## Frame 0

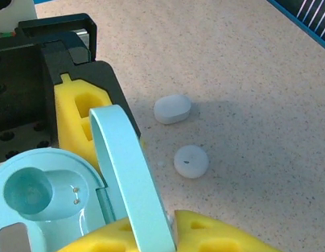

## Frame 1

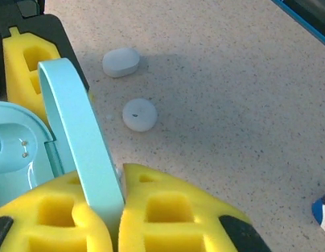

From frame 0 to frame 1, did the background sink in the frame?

no

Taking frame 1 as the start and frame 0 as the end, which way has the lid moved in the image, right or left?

right

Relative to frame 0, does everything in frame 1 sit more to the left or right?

left

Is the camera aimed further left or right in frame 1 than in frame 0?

right

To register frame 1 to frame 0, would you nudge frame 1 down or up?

down

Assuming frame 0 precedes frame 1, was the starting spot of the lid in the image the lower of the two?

yes

